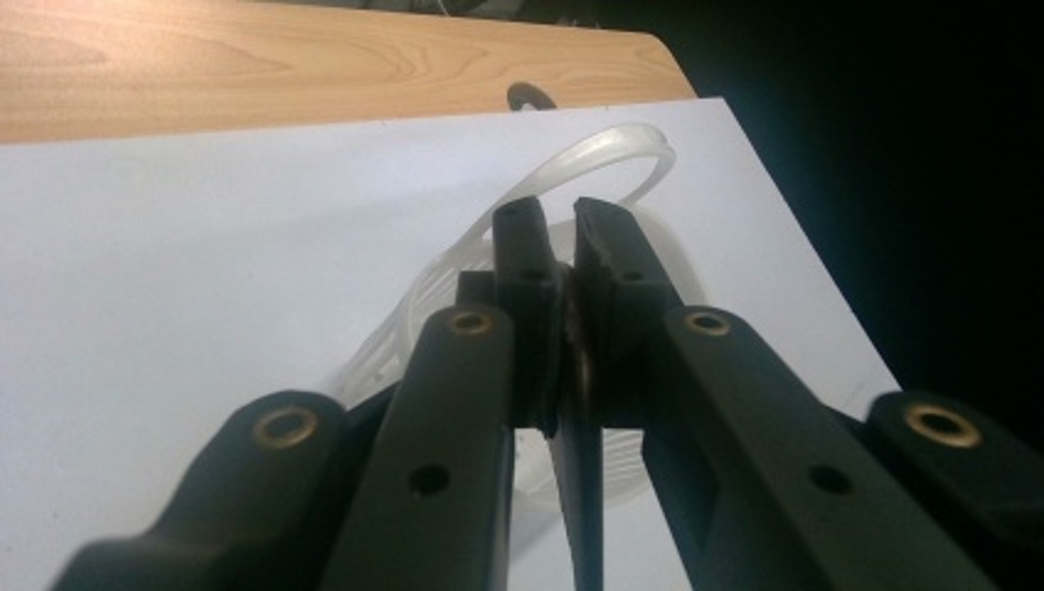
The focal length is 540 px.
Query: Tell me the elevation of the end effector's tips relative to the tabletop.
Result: About 15.4cm
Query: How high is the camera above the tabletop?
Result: About 22.9cm
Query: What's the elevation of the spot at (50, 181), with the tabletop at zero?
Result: About 1.6cm
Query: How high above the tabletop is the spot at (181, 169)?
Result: About 1.5cm
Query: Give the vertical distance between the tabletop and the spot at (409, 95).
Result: About 0.0cm
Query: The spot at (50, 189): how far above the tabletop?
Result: About 1.5cm
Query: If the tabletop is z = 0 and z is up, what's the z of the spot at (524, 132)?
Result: About 1.7cm
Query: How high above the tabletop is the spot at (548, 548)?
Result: About 0.0cm
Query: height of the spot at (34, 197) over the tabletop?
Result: About 1.6cm
